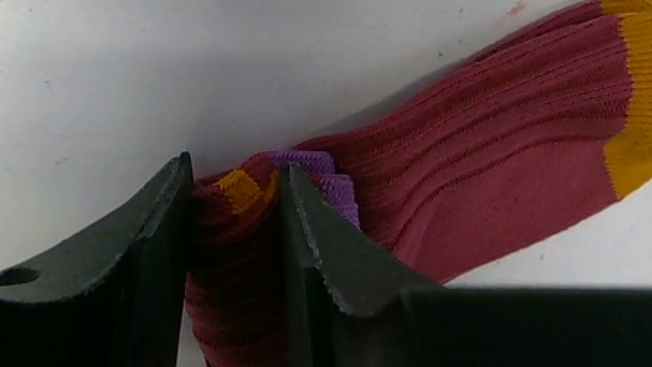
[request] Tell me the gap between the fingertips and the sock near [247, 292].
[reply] 1.2 inches
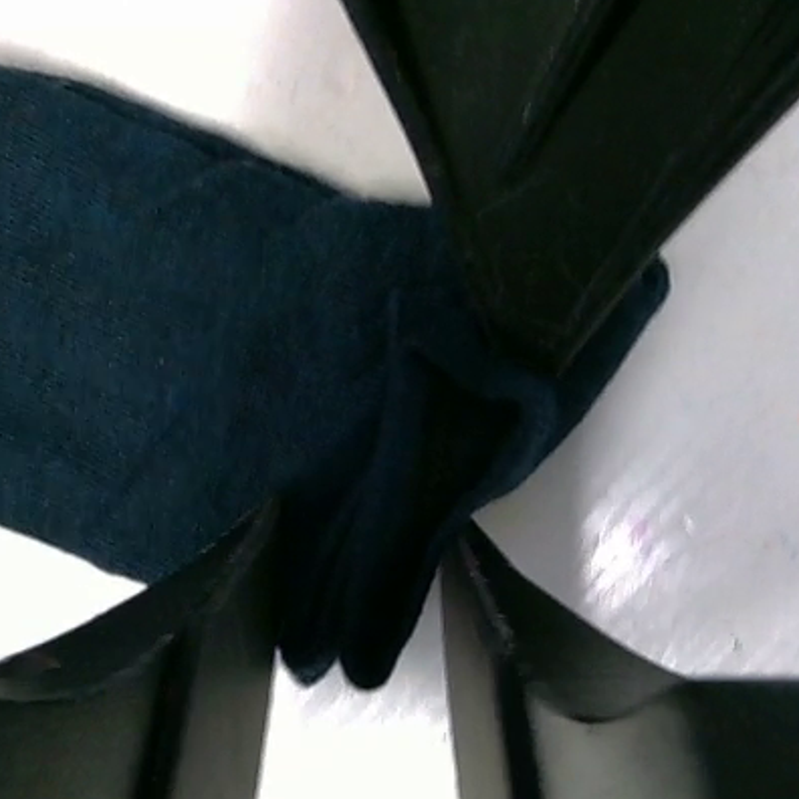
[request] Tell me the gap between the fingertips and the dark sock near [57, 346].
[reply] 2.6 inches
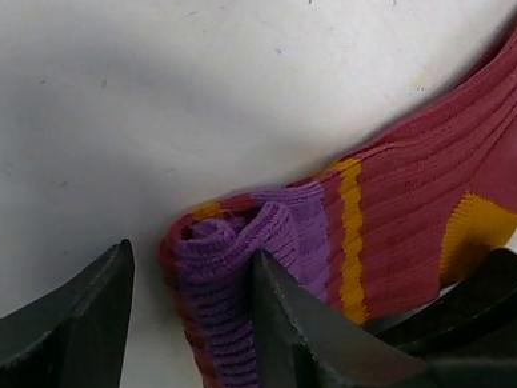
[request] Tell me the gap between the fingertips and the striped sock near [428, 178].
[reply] 4.1 inches
